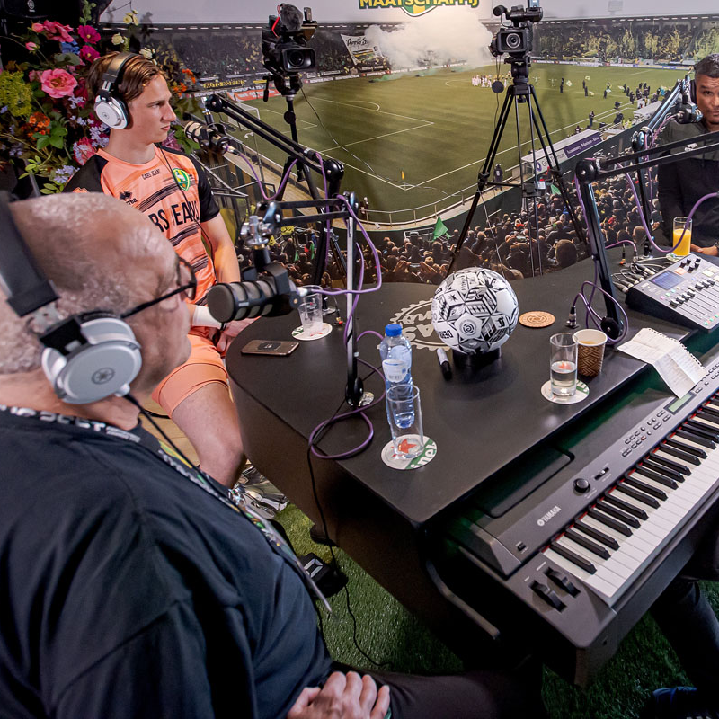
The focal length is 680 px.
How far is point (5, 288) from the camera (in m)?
0.814
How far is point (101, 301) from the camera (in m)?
0.889
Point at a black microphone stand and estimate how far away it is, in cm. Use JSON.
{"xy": [634, 166], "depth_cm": 155.1}
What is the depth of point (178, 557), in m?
0.853
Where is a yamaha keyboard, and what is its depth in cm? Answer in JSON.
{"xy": [612, 504], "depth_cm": 130.5}
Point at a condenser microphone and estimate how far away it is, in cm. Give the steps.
Location: (254, 296)
Edge pixels: (208, 307), (307, 290)
Apparent size = √((307 - 208)² + (307 - 290)²) = 100 px
True size ≈ 16.5 cm
Distance = focal length · true size / apparent size = 680 · 16.5 / 100 = 112.2 cm
